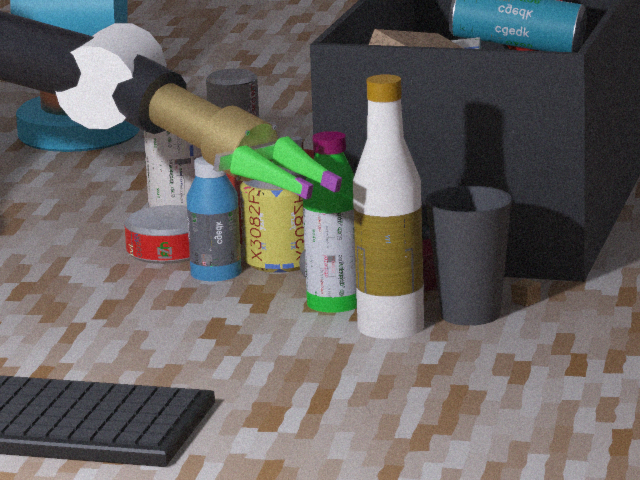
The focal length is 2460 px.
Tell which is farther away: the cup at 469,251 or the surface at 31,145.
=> the surface at 31,145
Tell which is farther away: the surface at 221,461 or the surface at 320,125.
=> the surface at 320,125
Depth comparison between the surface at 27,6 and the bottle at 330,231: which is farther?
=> the surface at 27,6
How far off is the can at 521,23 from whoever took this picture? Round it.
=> roughly 8ft
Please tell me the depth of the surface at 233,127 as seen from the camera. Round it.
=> roughly 7ft
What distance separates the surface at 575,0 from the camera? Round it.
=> roughly 9ft
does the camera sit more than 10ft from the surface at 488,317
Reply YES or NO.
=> NO
